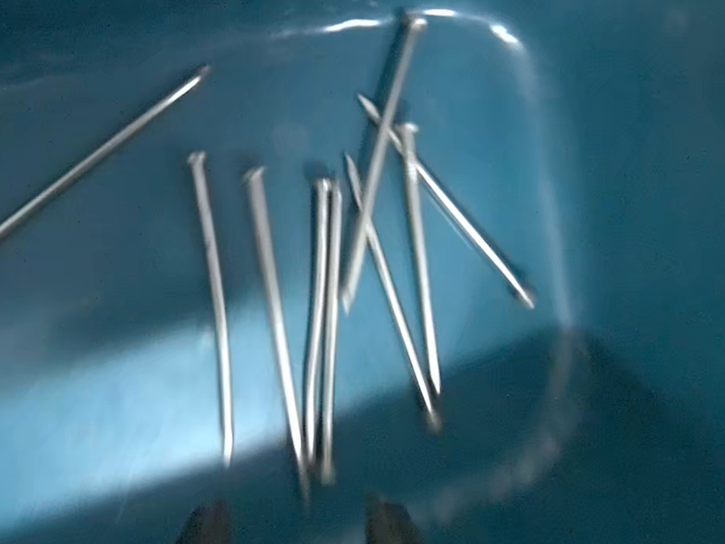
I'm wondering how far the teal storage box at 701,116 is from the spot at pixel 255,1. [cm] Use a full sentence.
The direct distance between the spot at pixel 255,1 and the teal storage box at 701,116 works out to 10.2 cm.
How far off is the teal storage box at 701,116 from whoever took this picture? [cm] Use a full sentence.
The estimated depth of the teal storage box at 701,116 from the camera is 12.1 cm.
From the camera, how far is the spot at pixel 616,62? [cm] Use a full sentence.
The z-distance from the camera to the spot at pixel 616,62 is 13.3 cm.
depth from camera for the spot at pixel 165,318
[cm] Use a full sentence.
The camera is separated from the spot at pixel 165,318 by 12.7 cm.
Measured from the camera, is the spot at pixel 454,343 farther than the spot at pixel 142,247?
Yes
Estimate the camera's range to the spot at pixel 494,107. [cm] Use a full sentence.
The scene depth at the spot at pixel 494,107 is 15.1 cm.
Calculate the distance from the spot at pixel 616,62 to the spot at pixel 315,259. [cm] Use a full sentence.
The spot at pixel 616,62 and the spot at pixel 315,259 are 8.7 cm apart.
